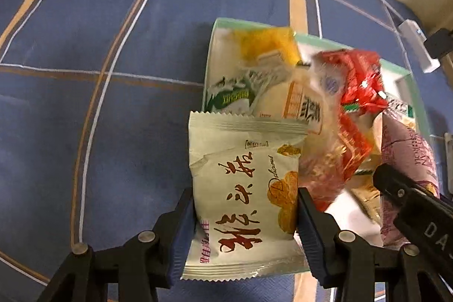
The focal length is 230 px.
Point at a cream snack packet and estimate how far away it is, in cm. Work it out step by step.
Pixel: (243, 160)
Endpoints: (193, 195), (297, 199)
Size in the image = sqrt((297 - 193)^2 + (199 - 195)^2) = 104 px
Physical size: about 4.6 cm
Depth = focal length * physical size / size in the image = 230 * 4.6 / 104 = 10.2 cm
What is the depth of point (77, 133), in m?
0.169
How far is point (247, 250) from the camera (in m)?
0.089
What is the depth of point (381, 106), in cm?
21.9
